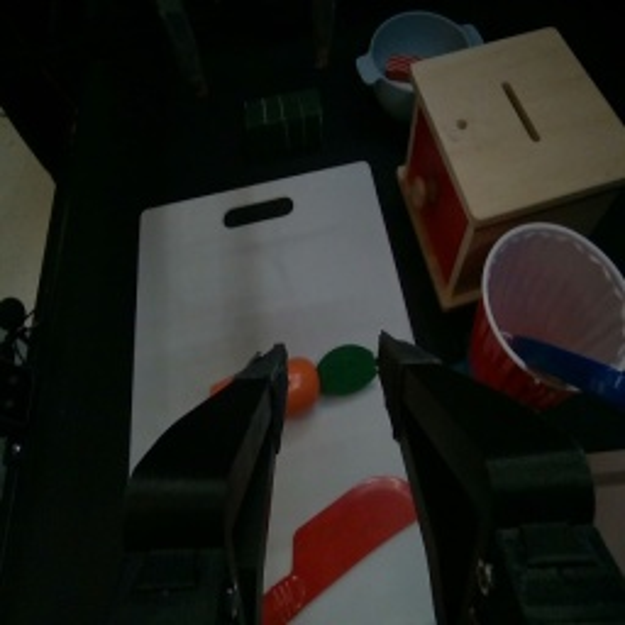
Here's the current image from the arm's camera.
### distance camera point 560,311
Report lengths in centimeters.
Approximately 29.6 cm

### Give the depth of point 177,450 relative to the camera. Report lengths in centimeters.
Approximately 7.8 cm

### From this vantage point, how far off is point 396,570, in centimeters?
Approximately 28.2 cm

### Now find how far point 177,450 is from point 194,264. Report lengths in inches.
Approximately 13.6 in

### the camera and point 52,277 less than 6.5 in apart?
No

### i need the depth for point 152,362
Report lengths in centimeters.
Approximately 36.1 cm

